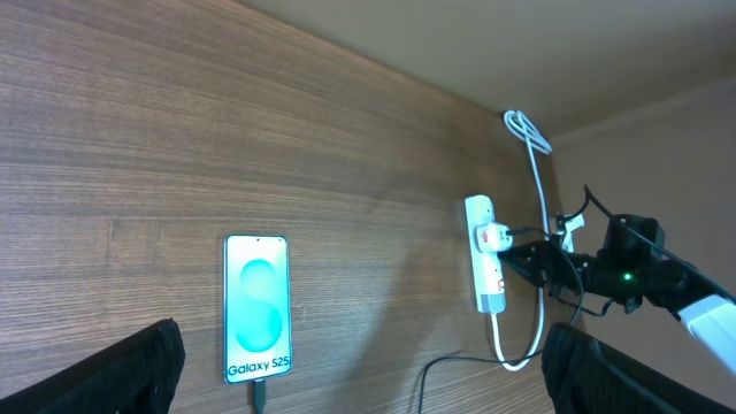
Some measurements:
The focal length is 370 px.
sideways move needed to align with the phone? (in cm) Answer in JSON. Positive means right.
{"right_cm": -11.5}
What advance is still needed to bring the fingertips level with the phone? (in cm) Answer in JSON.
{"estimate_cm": 22.3}
